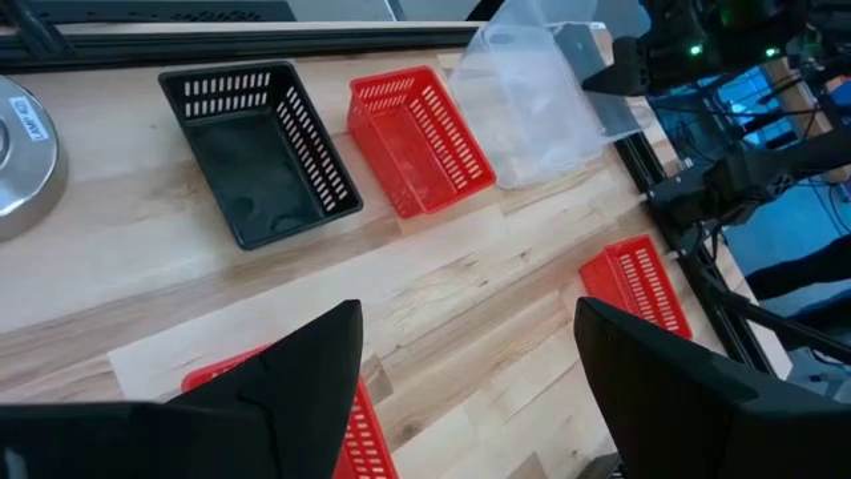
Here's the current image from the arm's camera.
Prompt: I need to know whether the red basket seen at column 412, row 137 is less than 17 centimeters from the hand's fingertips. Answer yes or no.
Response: No.

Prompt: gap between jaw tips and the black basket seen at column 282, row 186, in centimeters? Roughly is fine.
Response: Approx. 34 centimeters.

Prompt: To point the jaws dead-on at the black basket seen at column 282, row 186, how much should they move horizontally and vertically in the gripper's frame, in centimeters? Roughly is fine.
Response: Left 15 centimeters, down 3 centimeters.

